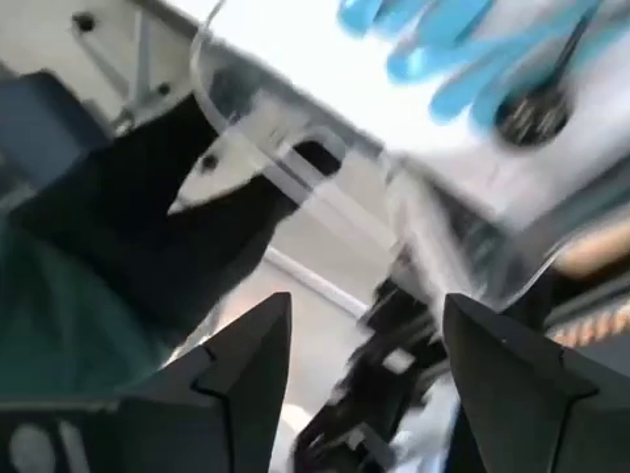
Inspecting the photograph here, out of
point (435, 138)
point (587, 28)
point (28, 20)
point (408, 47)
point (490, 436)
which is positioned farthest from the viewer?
point (28, 20)

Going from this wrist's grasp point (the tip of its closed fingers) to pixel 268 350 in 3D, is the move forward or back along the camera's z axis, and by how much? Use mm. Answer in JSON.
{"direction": "back", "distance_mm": 28}

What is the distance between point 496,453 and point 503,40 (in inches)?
7.88

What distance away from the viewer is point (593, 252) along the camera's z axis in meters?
0.270

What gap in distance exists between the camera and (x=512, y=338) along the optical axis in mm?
77

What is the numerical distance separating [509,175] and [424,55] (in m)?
0.091

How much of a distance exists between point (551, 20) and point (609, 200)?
0.106m

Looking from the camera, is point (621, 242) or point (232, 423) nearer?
point (232, 423)

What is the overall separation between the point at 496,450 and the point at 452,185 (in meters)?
0.231

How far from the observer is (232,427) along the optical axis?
0.062 metres

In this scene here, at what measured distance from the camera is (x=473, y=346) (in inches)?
3.38

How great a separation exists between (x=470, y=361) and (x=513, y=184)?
210 millimetres

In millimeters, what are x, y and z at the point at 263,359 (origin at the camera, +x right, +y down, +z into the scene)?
(-9, 22, 76)

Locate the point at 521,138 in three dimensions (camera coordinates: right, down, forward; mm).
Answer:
(118, -56, 238)

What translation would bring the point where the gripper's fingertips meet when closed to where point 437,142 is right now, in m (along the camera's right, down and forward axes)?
(0.064, -0.079, 0.159)

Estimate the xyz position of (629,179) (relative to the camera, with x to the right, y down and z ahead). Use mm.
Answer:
(169, -31, 221)

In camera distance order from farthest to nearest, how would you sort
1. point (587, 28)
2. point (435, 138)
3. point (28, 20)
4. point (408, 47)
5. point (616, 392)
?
point (28, 20), point (435, 138), point (408, 47), point (587, 28), point (616, 392)

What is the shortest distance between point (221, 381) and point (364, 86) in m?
0.235

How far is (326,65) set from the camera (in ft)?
0.869

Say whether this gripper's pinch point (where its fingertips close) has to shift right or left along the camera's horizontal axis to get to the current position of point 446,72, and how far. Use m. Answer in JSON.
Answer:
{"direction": "right", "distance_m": 0.059}

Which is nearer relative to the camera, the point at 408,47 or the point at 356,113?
the point at 408,47

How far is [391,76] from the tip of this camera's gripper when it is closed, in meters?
0.185

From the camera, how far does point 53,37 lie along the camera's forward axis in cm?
156.2

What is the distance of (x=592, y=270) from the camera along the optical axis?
28.1 cm

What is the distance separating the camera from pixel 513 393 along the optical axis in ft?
0.233

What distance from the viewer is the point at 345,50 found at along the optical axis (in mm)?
252
